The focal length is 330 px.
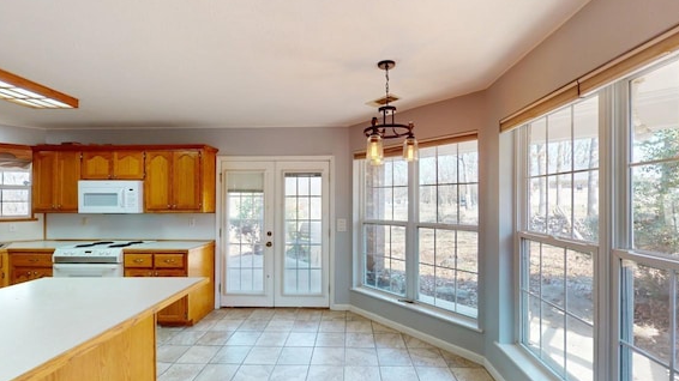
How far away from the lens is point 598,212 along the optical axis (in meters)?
1.66

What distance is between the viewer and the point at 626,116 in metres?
1.52

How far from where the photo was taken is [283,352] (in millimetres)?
3041

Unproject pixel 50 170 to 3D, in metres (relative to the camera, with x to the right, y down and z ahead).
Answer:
(-3.55, -0.24, 4.10)

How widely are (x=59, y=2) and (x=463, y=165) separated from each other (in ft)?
9.76

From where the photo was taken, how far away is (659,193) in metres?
1.35

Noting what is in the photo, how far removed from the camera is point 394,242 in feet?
12.2

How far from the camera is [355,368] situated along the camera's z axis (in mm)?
2745

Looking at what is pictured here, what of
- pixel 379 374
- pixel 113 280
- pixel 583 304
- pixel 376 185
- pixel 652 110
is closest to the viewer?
pixel 652 110

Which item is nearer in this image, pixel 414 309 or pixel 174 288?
pixel 174 288

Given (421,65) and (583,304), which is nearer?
(583,304)

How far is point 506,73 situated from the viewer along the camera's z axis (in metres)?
2.41

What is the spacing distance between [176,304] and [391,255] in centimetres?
247

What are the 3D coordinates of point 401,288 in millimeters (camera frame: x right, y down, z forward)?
(695, 1099, 3668)

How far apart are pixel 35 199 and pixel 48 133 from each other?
0.94 metres

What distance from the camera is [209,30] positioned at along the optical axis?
6.24 ft

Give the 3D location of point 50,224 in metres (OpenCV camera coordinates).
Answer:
(-3.83, 0.46, 4.41)

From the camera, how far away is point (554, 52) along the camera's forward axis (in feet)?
6.03

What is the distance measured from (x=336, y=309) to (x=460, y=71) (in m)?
3.13

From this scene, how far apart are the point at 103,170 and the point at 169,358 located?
2480 mm

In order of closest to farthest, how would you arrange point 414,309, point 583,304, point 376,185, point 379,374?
point 583,304 < point 379,374 < point 414,309 < point 376,185

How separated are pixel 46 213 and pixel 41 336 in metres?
4.10

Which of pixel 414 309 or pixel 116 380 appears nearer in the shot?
pixel 116 380
